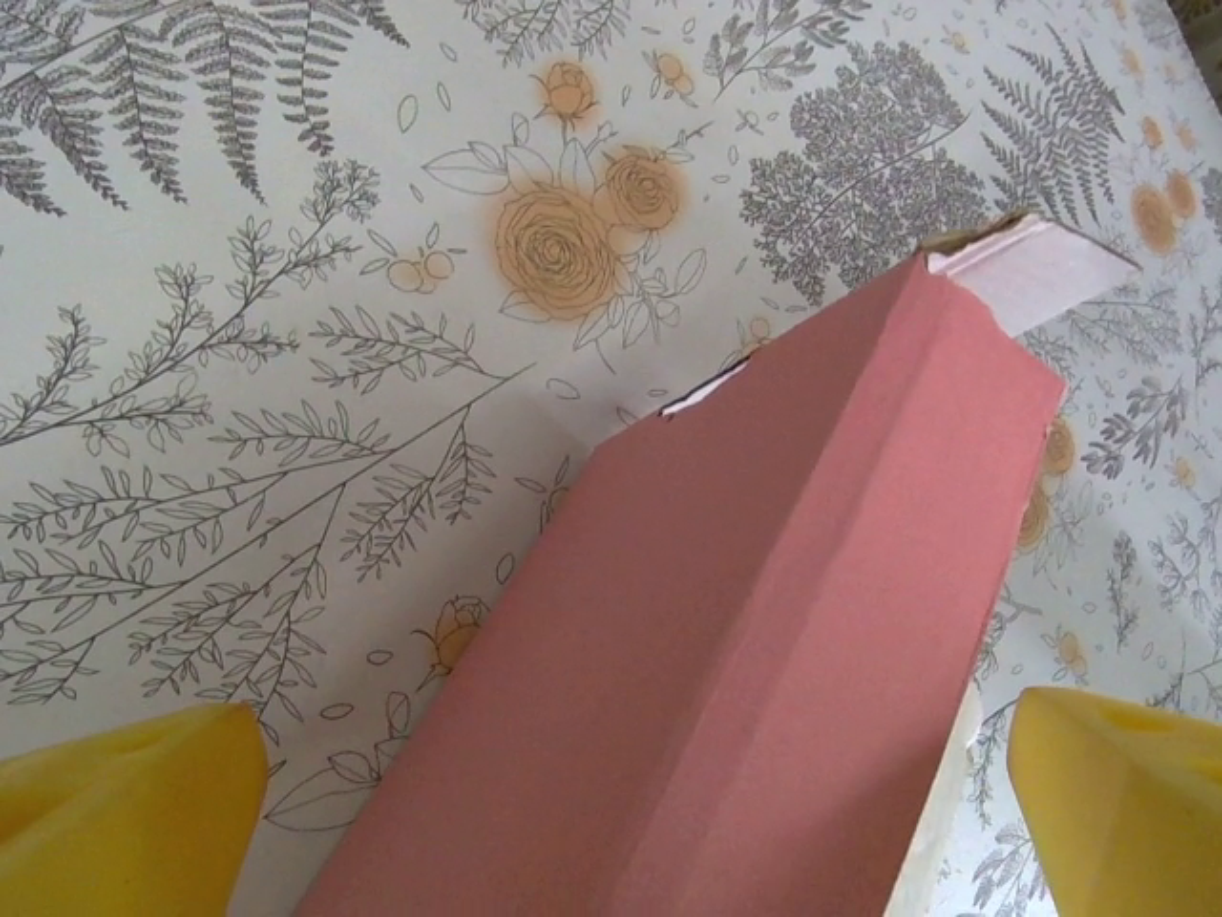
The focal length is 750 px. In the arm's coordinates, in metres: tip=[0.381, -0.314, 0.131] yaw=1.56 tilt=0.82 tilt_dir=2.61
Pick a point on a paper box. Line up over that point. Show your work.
Paper box: at (694, 717)
Spot straight below the gripper: (631, 731)
Gap right in the picture: about -0.005 m, after correcting for the viewing angle (in raw pixels, the point is right of the landing spot)
Gap up in the picture: about 0.004 m
Picture right, in the arm's axes = (cos(yaw), sin(yaw)) = (cos(1.56), sin(1.56)) = (0.011, 1.000)
Picture up, in the arm's axes = (-sin(yaw), cos(yaw)) = (-1.000, 0.011)
Move = gap right * picture right + gap up * picture up = -0.005 * (0.011, 1.000) + 0.004 * (-1.000, 0.011) = (-0.004, -0.005) m
New position = tip + move = (0.381, -0.314) + (-0.004, -0.005) = (0.377, -0.319) m
Length of the move = sqrt((-0.004)^2 + (-0.005)^2) = 0.006 m
Lined up before moving (within 0.02 m)? 0.006 < 0.02, so yes
